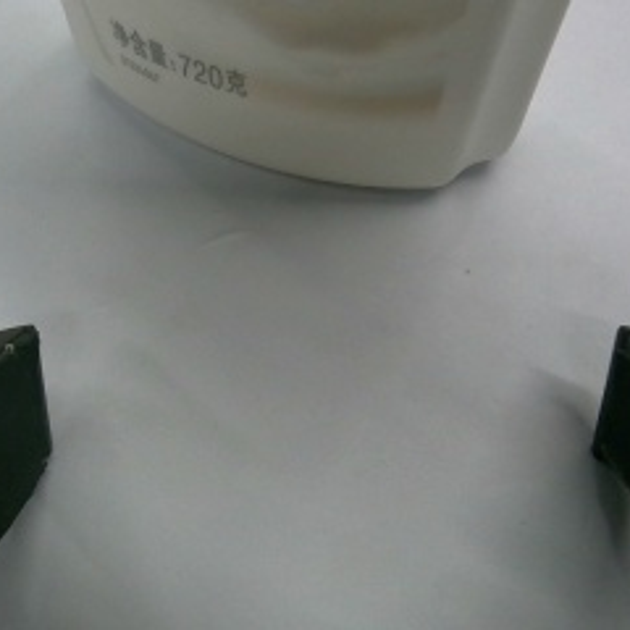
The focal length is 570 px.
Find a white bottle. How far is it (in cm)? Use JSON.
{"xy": [368, 93], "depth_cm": 9.4}
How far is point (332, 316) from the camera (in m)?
0.107
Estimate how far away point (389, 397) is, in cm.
10.1
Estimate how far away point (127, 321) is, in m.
0.107
